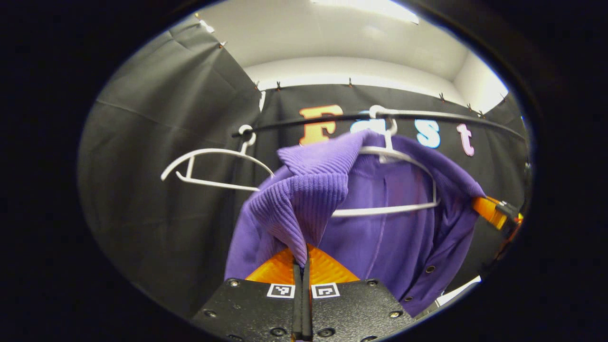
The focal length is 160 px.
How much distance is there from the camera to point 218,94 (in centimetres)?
57.1

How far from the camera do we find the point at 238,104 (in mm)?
742

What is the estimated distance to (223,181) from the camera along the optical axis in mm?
669

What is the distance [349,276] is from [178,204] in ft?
1.928

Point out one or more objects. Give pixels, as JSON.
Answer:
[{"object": "empty white hanger", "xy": [213, 164]}, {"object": "purple jacket", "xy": [380, 237]}, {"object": "black rail", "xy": [427, 115]}, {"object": "black cloth wall", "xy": [156, 142]}]

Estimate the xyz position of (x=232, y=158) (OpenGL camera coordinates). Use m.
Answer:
(-0.374, 0.083, -0.738)

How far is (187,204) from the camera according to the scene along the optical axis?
0.444 metres

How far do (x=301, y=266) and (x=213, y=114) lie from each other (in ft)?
2.420

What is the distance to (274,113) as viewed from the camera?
97.8cm

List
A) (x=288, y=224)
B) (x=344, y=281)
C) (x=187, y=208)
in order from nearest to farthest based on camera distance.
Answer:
(x=344, y=281), (x=288, y=224), (x=187, y=208)

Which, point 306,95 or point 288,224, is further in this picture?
point 306,95

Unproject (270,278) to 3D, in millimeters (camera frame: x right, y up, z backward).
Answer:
(-21, -77, -74)

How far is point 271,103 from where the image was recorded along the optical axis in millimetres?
1008

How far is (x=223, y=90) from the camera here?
0.595m

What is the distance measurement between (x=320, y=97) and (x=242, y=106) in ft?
1.696

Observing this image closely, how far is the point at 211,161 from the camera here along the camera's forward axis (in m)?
0.593

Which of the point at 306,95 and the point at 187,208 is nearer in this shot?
the point at 187,208

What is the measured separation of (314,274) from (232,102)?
0.892 meters
